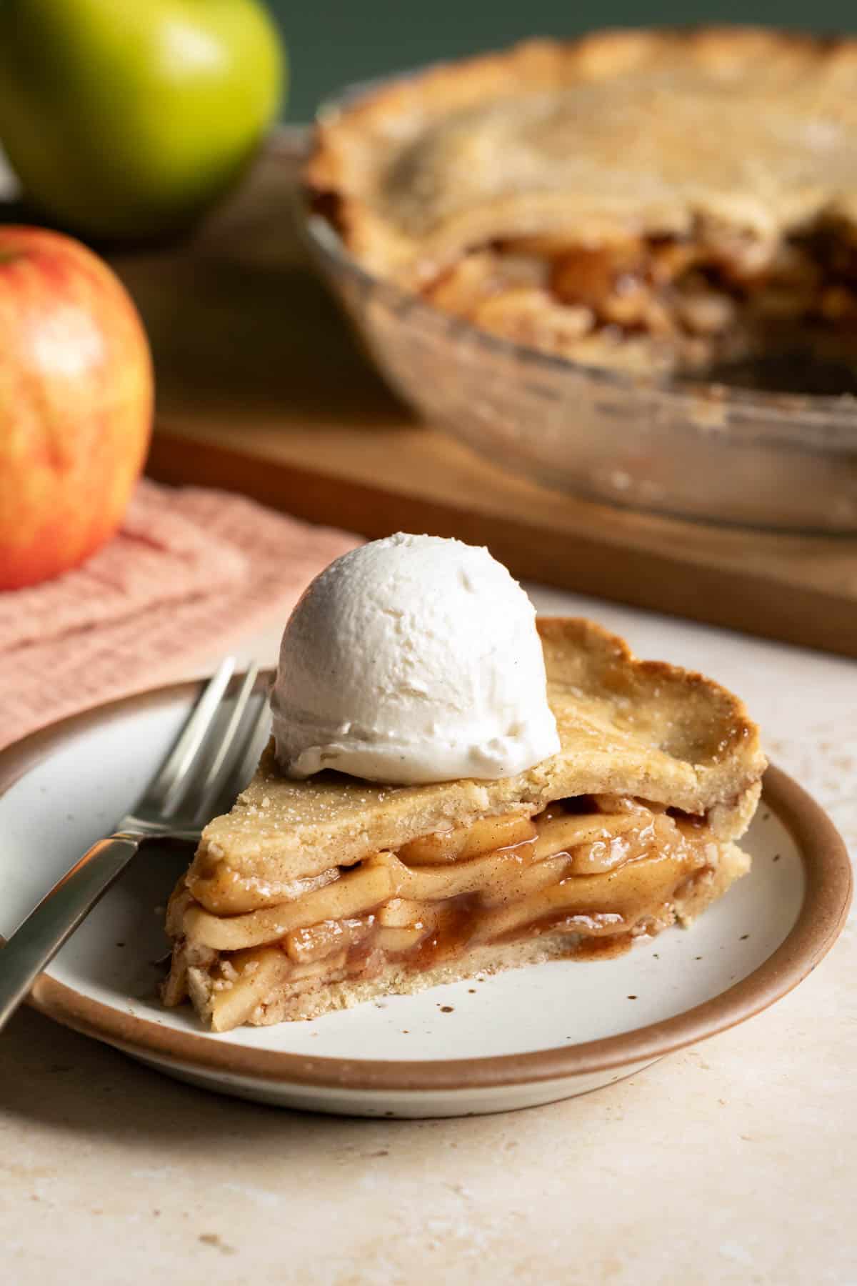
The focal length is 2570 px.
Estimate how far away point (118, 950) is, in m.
0.49
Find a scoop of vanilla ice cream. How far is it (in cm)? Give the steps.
Location: (413, 669)
Edge pixels: (276, 674), (543, 661)
Span in the image = √((543 - 276)² + (674 - 661)²) = 267 px
Real span ≈ 5.2 cm
Distance from the camera = focal length × real span / span in the image = 2570 × 5.2 / 267 = 50.1 cm
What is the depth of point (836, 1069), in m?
0.50
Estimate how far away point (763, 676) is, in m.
0.67
